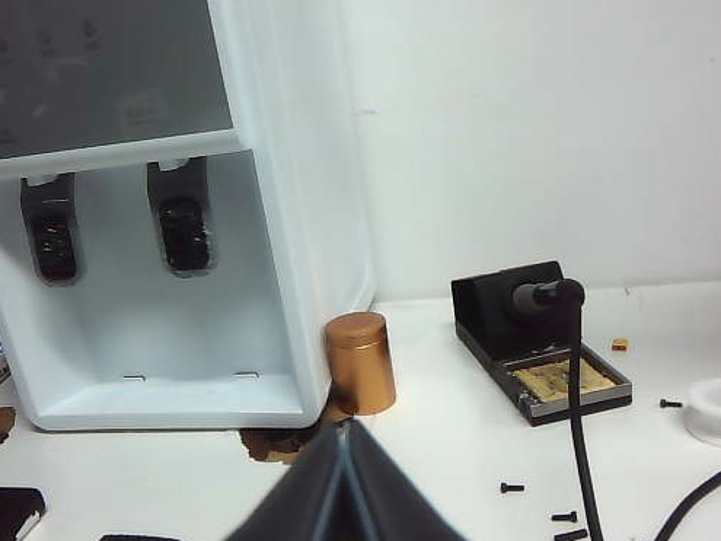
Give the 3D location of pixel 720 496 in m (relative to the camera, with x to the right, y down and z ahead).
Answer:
(0.197, 0.124, 0.376)

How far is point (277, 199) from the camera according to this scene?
41.3 cm

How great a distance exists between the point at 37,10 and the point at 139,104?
79mm

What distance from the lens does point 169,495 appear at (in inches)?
17.10

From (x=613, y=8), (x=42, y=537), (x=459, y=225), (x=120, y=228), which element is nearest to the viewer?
(x=42, y=537)

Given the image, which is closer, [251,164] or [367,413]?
[251,164]

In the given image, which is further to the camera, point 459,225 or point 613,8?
point 459,225

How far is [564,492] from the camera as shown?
395 millimetres

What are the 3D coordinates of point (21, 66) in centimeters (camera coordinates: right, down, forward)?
(-20.8, -12.5, 39.7)

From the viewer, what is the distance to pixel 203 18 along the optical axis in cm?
36.6

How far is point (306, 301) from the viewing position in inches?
17.82

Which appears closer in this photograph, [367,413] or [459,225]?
[367,413]

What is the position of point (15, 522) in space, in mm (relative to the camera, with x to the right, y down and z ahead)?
(-212, 155, 401)

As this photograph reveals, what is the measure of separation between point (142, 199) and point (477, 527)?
0.31 metres

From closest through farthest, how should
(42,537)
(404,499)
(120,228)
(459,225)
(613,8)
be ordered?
(404,499) < (42,537) < (120,228) < (613,8) < (459,225)

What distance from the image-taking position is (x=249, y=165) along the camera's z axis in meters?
0.44

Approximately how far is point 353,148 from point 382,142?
38 millimetres

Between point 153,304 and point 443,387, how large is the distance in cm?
23.5

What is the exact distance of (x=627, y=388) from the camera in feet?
1.52

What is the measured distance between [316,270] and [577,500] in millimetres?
222

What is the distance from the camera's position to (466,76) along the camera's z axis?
0.60 metres

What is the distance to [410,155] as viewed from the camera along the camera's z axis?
2.089 ft

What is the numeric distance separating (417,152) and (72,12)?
34.1 cm
